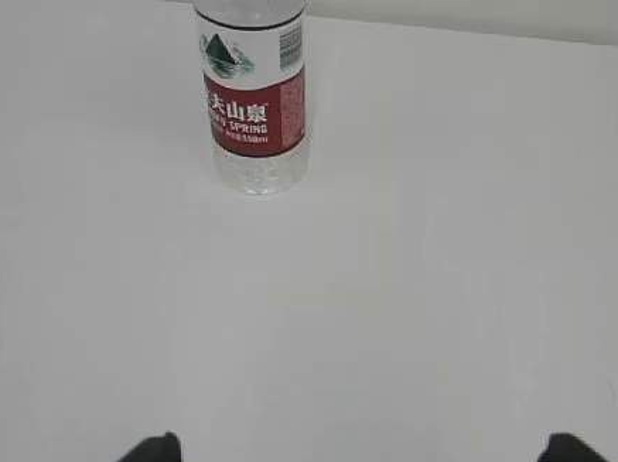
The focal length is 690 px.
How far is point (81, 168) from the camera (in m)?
0.479
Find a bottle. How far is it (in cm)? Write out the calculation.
Pixel: (252, 45)
Endpoints: (206, 98), (304, 95)
Size in pixels = sqrt((304 - 206)**2 + (98 - 95)**2) = 98 px
Physical size ~ 6.0 cm
Depth = focal length * physical size / size in pixels = 690 * 6.0 / 98 = 42.2 cm
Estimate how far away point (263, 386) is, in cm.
38.4
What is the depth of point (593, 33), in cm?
63.5
